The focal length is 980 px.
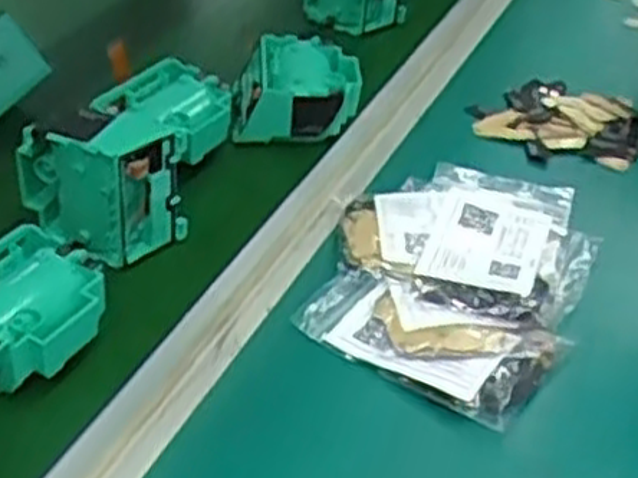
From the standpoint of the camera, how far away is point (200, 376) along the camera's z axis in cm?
45.6

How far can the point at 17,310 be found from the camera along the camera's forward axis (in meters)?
0.439

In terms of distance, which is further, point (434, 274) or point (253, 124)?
point (253, 124)

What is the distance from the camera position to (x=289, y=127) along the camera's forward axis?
610 millimetres

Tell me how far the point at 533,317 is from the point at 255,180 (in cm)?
19.6

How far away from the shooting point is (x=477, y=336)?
484 mm

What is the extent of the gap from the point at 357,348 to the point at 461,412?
0.206ft

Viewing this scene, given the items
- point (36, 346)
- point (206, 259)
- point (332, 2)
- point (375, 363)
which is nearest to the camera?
point (36, 346)

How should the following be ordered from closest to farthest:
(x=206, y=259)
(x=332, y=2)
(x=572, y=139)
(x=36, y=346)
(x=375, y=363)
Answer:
(x=36, y=346) < (x=375, y=363) < (x=206, y=259) < (x=572, y=139) < (x=332, y=2)

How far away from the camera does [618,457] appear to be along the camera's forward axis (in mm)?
469

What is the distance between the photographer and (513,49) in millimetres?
868

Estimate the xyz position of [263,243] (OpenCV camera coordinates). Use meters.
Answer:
(-0.030, 0.002, 0.538)

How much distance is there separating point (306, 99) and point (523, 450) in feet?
0.838

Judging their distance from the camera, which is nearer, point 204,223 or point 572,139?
point 204,223

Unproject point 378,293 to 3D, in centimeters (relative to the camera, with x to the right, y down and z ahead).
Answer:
(3.1, 2.8, 51.1)

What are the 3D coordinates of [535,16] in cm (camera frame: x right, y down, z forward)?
(18.7, -19.3, 85.4)

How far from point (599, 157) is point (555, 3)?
0.266 metres

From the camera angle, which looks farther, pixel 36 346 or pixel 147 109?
pixel 147 109

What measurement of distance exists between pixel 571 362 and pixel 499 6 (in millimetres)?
443

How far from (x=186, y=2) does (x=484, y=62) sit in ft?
0.993

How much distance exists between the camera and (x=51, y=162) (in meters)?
0.502

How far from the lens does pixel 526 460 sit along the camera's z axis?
45.0 cm

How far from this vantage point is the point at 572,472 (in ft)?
1.503
